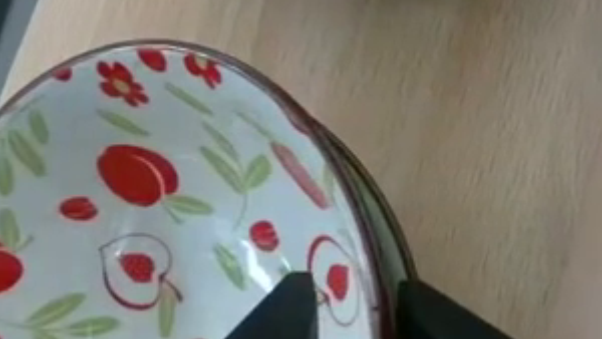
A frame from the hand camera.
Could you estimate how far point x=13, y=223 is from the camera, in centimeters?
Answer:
15.5 centimeters
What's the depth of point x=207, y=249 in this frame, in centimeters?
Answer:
15.7 centimeters
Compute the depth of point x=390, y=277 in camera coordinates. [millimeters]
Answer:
106 millimeters
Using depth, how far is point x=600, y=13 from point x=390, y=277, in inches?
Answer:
4.5 inches
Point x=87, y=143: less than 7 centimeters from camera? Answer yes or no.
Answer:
no
